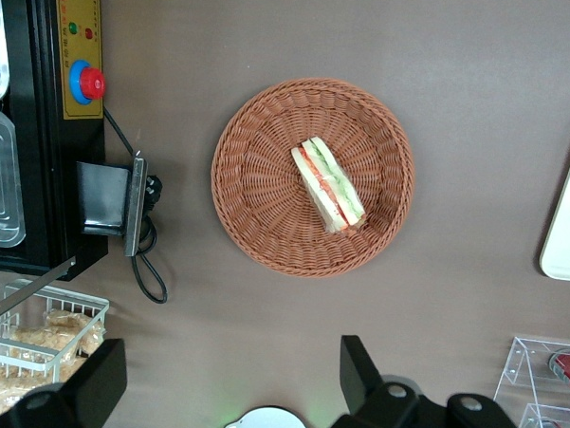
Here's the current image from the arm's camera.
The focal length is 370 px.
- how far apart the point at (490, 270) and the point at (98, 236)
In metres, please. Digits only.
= 0.660
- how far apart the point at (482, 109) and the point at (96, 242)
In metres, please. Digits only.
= 0.640
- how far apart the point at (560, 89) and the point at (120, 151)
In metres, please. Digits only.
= 0.672
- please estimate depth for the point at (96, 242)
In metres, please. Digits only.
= 0.602
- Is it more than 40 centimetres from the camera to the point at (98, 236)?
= Yes
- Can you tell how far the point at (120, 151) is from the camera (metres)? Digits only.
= 0.594
